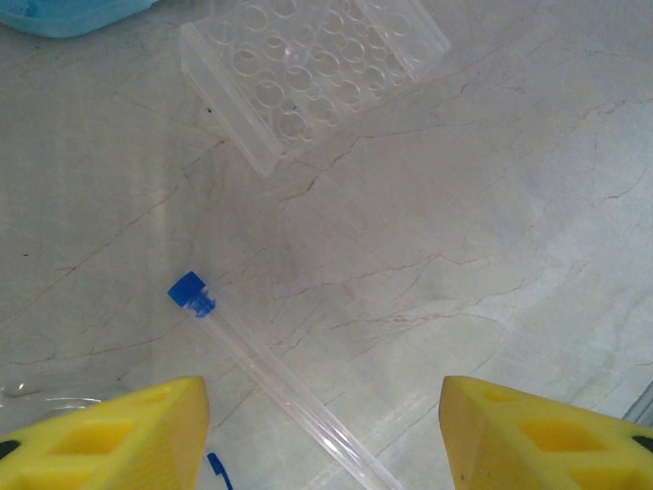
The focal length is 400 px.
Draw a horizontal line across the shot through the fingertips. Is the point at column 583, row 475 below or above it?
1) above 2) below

2)

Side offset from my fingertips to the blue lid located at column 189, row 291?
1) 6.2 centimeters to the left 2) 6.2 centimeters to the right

1)

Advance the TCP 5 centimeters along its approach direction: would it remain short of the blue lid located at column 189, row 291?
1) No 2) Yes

2)

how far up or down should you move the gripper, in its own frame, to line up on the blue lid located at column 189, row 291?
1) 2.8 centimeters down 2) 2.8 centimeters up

1)

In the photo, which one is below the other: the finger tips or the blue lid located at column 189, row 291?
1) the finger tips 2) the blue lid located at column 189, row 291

1)

